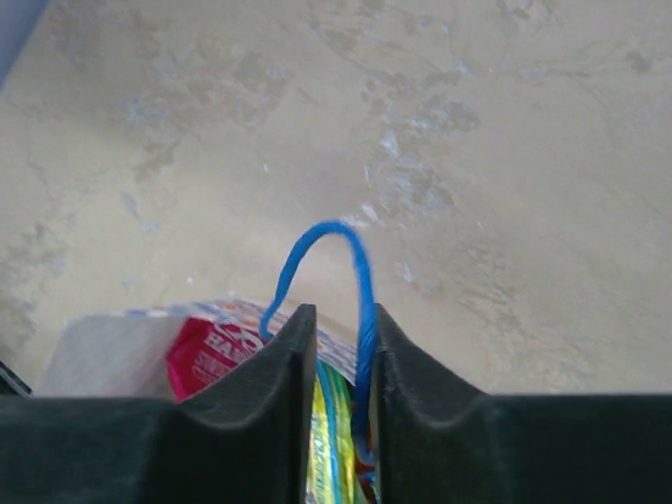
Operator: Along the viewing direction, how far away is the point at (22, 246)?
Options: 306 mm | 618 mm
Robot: 618 mm
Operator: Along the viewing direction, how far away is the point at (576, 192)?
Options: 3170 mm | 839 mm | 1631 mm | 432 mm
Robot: 432 mm
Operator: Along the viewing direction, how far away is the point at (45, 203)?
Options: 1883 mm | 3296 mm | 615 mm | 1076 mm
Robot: 615 mm
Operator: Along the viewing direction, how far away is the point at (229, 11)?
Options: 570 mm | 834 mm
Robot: 570 mm
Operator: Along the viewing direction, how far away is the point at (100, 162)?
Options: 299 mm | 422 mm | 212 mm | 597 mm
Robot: 597 mm
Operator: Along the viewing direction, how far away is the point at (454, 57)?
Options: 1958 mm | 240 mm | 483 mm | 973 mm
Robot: 483 mm
